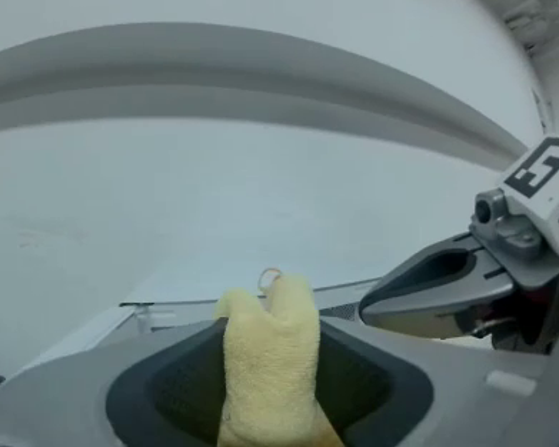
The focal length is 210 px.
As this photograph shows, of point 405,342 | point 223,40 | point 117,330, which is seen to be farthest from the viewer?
point 223,40

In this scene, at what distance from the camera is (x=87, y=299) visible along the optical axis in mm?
436

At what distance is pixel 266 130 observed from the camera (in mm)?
546

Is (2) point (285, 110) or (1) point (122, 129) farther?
(2) point (285, 110)

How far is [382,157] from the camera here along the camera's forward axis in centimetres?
65.9

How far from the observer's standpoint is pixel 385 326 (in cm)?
13.1

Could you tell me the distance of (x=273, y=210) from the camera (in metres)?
0.563

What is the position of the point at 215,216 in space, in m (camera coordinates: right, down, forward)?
(-0.160, -0.017, 0.521)

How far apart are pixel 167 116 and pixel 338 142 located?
0.478 meters

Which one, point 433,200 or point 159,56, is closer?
point 159,56

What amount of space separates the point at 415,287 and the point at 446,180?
2.962 feet

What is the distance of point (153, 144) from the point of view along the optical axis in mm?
467

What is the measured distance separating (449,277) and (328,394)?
4.11 inches

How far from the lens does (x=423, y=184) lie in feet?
2.373

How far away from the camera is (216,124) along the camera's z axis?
1.666ft

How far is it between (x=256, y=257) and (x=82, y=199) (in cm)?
47.8

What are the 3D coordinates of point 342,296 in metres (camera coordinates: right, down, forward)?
(0.088, 0.102, 0.288)

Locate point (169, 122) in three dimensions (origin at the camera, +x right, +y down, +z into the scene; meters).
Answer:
(-0.277, -0.256, 0.474)

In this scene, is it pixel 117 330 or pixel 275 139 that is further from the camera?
pixel 275 139

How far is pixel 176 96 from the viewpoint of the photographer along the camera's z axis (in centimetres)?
47.2

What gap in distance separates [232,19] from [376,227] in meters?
0.687

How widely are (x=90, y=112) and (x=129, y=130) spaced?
0.437 feet

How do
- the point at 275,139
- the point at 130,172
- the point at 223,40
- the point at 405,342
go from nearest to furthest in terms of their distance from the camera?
the point at 405,342 → the point at 223,40 → the point at 130,172 → the point at 275,139
